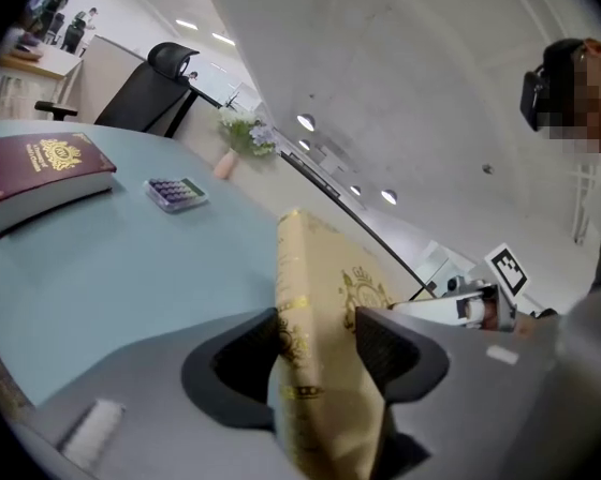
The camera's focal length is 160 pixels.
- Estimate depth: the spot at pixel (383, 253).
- Looks like 33.5 in.
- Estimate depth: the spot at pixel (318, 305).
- Looks like 4.2 in.
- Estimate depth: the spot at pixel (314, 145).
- Looks like 229.8 in.
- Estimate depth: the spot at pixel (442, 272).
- Looks like 143.5 in.
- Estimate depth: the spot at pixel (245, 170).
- Looks like 26.5 in.
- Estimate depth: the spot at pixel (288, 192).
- Looks like 28.3 in.
